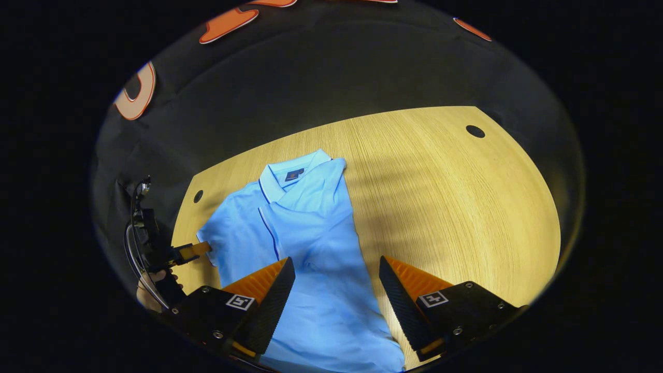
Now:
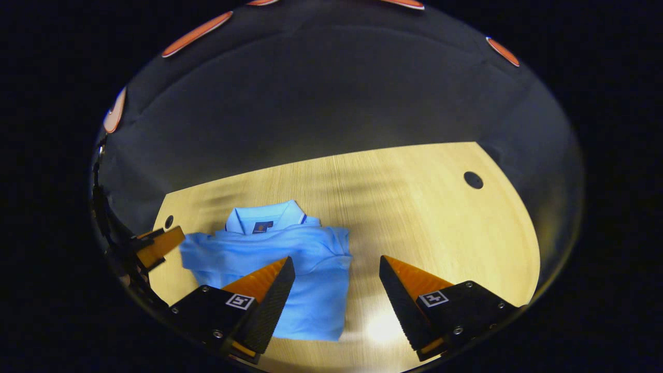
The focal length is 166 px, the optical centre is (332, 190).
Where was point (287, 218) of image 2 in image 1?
[316, 163]
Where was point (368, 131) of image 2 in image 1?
[377, 95]
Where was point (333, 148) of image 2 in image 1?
[350, 111]
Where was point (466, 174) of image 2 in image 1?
[468, 127]
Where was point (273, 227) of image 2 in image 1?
[304, 173]
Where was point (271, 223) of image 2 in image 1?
[302, 170]
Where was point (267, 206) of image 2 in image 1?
[297, 158]
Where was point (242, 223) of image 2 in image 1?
[275, 175]
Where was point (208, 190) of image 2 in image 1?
[238, 161]
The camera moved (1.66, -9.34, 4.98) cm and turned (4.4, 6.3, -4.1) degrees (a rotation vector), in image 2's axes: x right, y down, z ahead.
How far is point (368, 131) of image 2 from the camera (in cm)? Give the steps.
Match in image 1: (377, 95)
Lens distortion: too large to triangulate
Depth ≈ 30.8 cm
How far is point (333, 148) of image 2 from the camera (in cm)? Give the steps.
Match in image 1: (350, 111)
Lens distortion: too large to triangulate
Depth ≈ 35.4 cm
